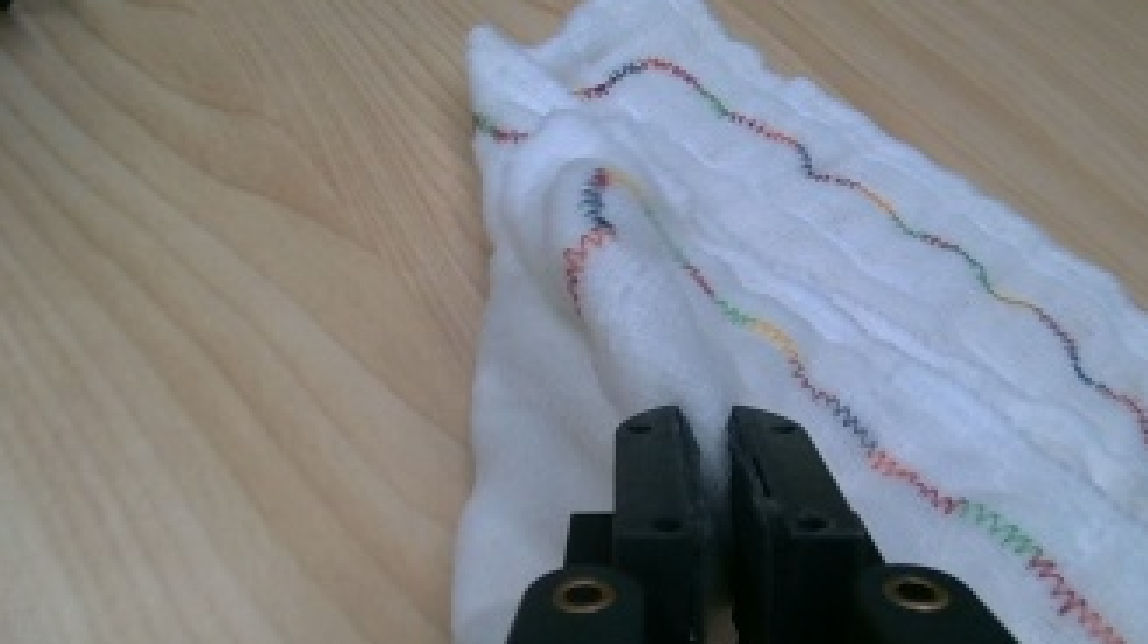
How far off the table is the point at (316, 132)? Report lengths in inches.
0
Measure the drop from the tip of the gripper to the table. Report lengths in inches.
2
